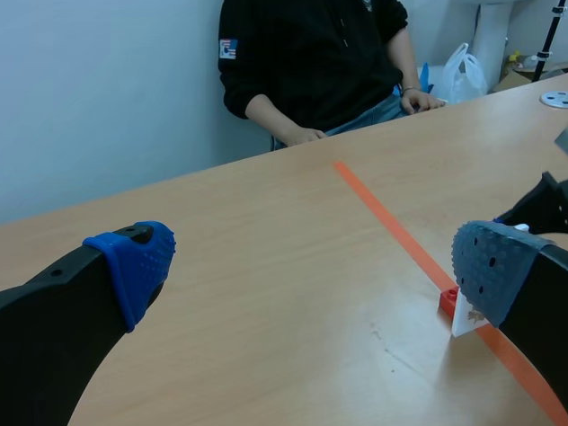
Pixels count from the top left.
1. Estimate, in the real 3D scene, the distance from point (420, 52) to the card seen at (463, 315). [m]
2.52 meters.
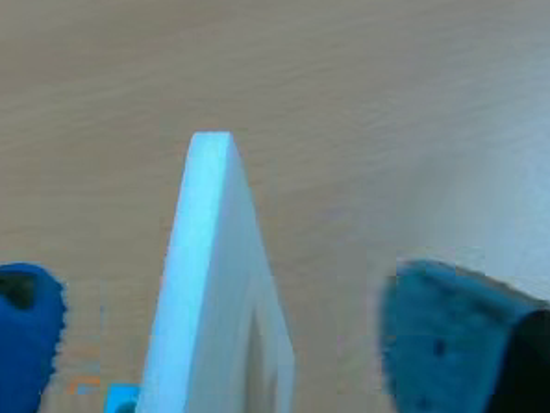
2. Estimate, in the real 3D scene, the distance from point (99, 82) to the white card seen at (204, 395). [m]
0.15 meters.
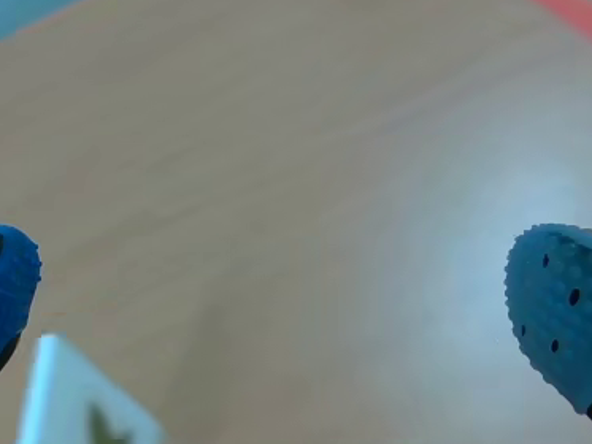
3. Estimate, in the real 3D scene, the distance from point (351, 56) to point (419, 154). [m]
0.09 meters.
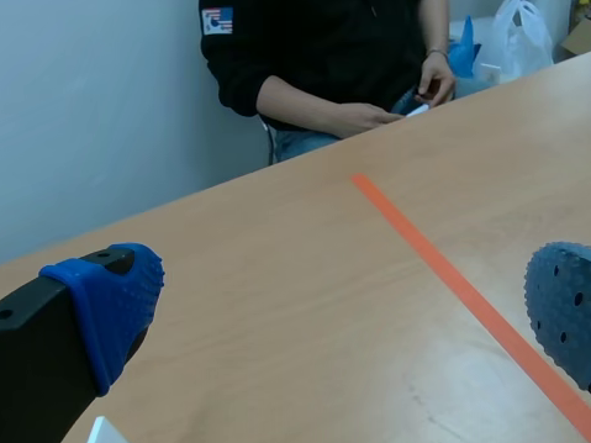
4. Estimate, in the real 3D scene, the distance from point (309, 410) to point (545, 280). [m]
0.32 meters.
